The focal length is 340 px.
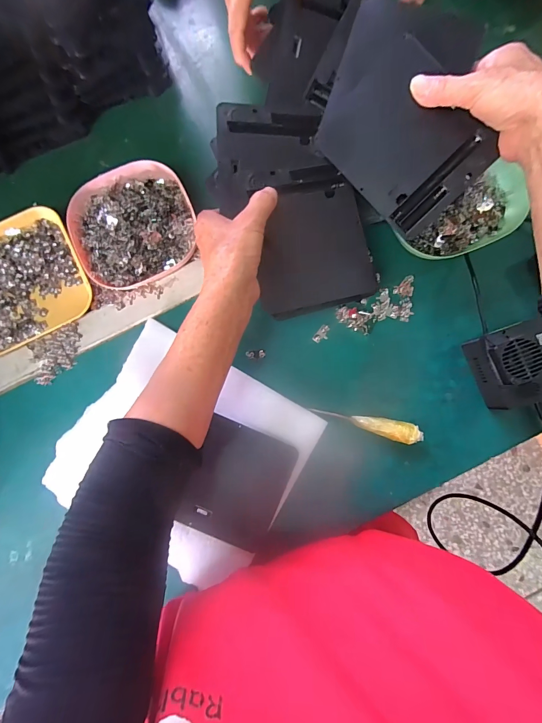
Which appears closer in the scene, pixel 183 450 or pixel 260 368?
pixel 183 450

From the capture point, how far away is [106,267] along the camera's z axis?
1.229 ft

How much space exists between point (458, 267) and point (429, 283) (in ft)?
0.108

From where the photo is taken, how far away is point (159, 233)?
0.380 metres

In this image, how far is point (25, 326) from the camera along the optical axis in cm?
39.0

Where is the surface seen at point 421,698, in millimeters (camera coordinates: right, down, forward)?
(79, 177, 177)

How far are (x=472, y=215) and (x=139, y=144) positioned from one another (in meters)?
0.401

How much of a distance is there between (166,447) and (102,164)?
0.382 meters

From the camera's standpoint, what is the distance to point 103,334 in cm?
38.4

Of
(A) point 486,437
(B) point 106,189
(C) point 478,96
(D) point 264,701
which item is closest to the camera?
(D) point 264,701

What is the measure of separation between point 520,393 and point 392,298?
0.153m

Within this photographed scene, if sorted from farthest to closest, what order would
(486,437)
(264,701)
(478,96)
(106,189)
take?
(106,189) → (486,437) → (478,96) → (264,701)

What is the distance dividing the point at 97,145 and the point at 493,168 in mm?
466

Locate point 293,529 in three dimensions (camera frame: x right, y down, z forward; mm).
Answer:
(23, 172, 346)

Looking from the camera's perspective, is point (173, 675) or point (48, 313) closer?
point (173, 675)

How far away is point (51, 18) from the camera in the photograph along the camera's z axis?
1.030 feet

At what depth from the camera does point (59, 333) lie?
1.238 feet

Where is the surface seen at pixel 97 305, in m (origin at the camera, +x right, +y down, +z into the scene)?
(-0.197, -0.063, 0.385)

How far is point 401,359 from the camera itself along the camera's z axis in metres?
0.373

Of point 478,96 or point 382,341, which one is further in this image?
point 382,341

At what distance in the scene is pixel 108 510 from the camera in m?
0.217

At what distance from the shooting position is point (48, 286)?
1.297ft

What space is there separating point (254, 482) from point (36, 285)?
0.339 meters
